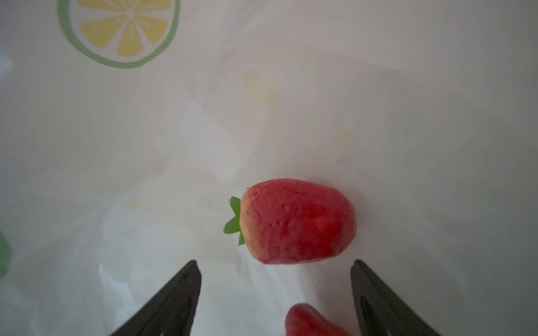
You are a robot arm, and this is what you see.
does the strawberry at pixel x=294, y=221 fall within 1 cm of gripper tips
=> no
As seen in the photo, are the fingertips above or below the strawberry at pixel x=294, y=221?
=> below
